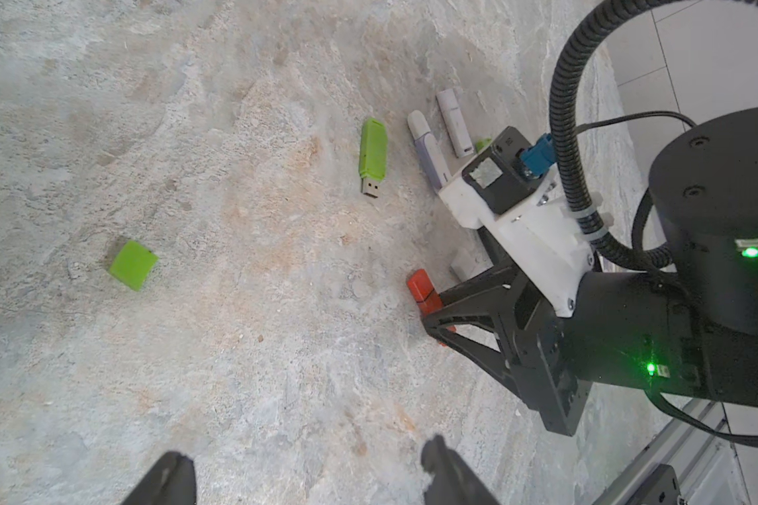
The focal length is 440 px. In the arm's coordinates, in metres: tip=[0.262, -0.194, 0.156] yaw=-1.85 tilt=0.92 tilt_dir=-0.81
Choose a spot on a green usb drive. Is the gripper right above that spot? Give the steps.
Green usb drive: pixel (372, 149)
Spot straight below the gripper: (145, 404)
Offset right in the image ≈ 0.135 m
Offset up in the image ≈ 0.149 m
Image right, in the arm's axes = (cos(yaw), sin(yaw)) = (cos(-1.85), sin(-1.85)) = (-0.276, -0.961)
Image up, in the arm's axes = (-sin(yaw), cos(yaw)) = (0.961, -0.276)
Move = offset right × image right + offset up × image up = 0.135 × (-0.276, -0.961) + 0.149 × (0.961, -0.276) = (0.106, -0.171) m
New position = tip + move = (0.262, -0.194) + (0.106, -0.171) = (0.368, -0.365) m
Length of the move = √(0.106² + (-0.171)²) = 0.201 m
Lined up (within 0.02 m)? 0.201 ≥ 0.02, so no
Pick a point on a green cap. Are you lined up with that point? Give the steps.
Green cap: pixel (134, 262)
Spot straight below the gripper: (145, 404)
Offset right in the image ≈ -0.014 m
Offset up in the image ≈ 0.059 m
Image right, in the arm's axes = (cos(yaw), sin(yaw)) = (cos(-1.85), sin(-1.85)) = (-0.276, -0.961)
Image up, in the arm's axes = (-sin(yaw), cos(yaw)) = (0.961, -0.276)
Move = offset right × image right + offset up × image up = -0.014 × (-0.276, -0.961) + 0.059 × (0.961, -0.276) = (0.061, -0.003) m
New position = tip + move = (0.262, -0.194) + (0.061, -0.003) = (0.323, -0.197) m
Length of the move = √(0.061² + (-0.003)²) = 0.061 m
Lined up (within 0.02 m)? 0.061 ≥ 0.02, so no
